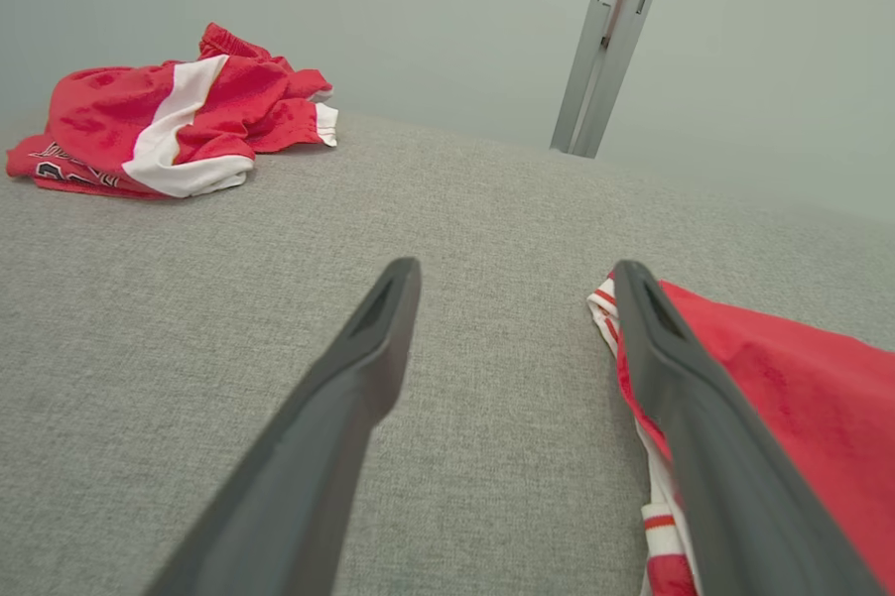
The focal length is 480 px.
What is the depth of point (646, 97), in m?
0.74
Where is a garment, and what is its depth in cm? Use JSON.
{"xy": [160, 129], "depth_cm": 30.3}
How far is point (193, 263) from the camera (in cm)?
24.4
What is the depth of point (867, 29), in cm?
68.4
